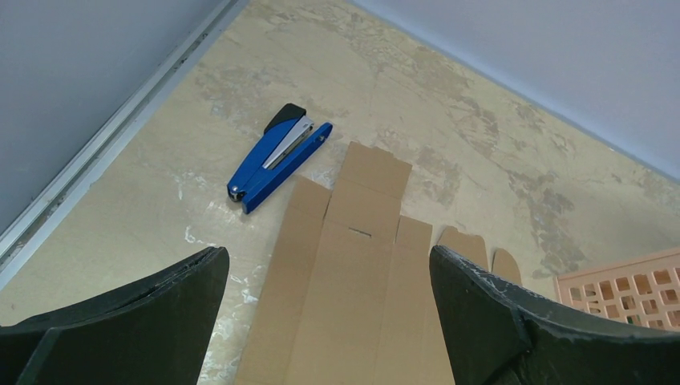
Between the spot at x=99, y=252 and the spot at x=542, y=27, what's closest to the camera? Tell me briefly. Looks like the spot at x=99, y=252.
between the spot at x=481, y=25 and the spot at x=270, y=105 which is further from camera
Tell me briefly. The spot at x=481, y=25, by depth.
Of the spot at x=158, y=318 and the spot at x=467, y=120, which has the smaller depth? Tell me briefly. It's the spot at x=158, y=318.
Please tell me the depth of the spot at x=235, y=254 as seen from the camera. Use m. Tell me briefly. That's 0.359m.
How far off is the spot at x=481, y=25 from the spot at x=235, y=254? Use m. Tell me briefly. Around 0.544m, point to point.
